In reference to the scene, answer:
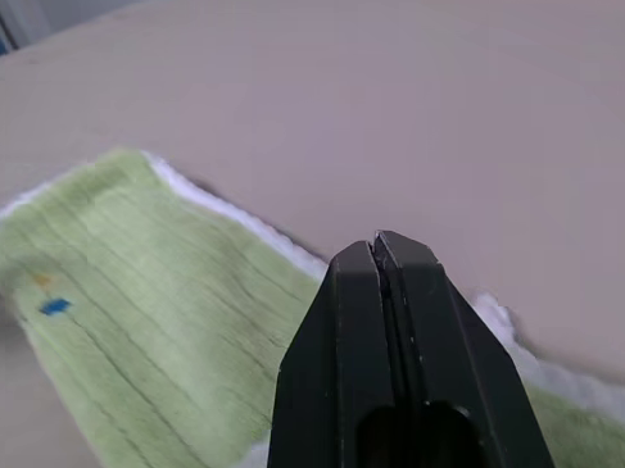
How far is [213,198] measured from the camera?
0.260 metres

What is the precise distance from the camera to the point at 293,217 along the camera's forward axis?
0.808 feet

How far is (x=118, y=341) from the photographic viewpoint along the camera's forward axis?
0.649 ft

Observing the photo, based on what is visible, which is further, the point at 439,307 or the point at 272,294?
the point at 272,294

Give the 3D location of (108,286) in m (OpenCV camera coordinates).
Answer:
(-0.089, 0.023, 0.225)

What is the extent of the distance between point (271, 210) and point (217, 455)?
12.7 cm

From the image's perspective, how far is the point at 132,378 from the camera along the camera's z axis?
18.2cm

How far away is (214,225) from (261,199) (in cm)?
3.2

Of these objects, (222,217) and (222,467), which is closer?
(222,467)

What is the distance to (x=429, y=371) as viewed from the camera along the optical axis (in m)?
0.060

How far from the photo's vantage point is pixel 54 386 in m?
0.192

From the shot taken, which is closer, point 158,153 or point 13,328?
point 13,328

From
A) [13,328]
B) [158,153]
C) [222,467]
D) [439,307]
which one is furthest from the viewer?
[158,153]

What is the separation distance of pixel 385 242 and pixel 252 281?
0.128 metres

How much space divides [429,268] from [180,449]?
0.118 metres

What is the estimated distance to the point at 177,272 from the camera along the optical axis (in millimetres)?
219

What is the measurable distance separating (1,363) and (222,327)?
9.7 cm

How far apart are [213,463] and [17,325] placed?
127 millimetres

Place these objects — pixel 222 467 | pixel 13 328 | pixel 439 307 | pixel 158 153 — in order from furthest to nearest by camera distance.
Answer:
pixel 158 153, pixel 13 328, pixel 222 467, pixel 439 307

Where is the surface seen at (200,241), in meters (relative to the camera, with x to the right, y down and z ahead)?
(-0.051, 0.003, 0.233)

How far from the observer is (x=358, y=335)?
65mm

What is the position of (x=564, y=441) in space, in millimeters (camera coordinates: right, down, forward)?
(66, 55, 132)

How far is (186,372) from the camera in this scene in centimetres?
17.9
